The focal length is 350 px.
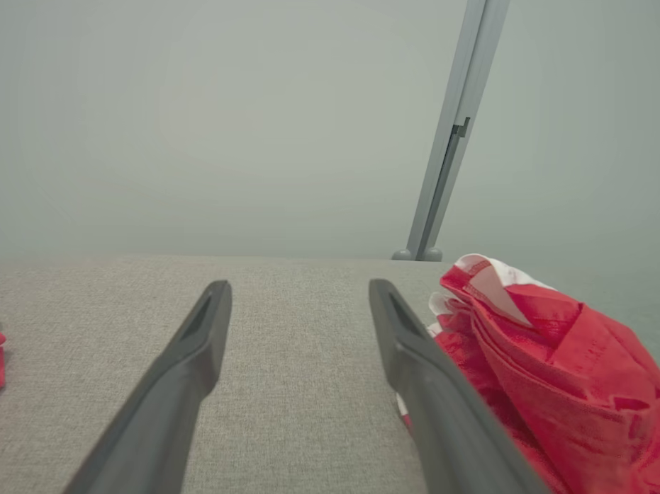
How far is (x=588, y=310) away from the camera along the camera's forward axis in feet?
0.648

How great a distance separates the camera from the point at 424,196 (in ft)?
2.318

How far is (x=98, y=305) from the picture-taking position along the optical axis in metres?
0.284

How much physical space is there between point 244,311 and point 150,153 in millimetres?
434

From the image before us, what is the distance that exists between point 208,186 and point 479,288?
21.29 inches

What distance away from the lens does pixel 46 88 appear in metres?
0.517

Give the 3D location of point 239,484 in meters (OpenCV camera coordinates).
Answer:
(-0.045, 0.120, 0.165)

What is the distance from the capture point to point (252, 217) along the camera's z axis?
2.191 ft

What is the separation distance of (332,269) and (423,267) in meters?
0.111

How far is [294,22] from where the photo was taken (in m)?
0.536

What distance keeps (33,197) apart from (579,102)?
3.295ft

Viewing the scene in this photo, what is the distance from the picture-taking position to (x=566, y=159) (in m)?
0.711

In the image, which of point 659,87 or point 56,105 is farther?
point 659,87

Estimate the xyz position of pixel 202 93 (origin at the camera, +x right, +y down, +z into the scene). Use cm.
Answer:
(-20.5, -24.8, 55.9)

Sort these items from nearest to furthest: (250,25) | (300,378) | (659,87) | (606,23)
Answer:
(300,378) → (250,25) → (606,23) → (659,87)

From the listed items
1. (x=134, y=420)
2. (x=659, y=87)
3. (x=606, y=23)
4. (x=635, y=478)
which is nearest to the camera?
(x=134, y=420)

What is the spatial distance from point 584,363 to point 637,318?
0.812 feet

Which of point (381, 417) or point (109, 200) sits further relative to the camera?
point (109, 200)

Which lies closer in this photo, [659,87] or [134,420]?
[134,420]

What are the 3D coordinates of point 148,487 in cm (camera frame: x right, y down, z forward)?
(-2.8, 3.8, 5.0)

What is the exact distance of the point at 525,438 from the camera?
0.163 metres

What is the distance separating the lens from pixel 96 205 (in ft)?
2.005

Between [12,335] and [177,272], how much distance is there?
143 millimetres
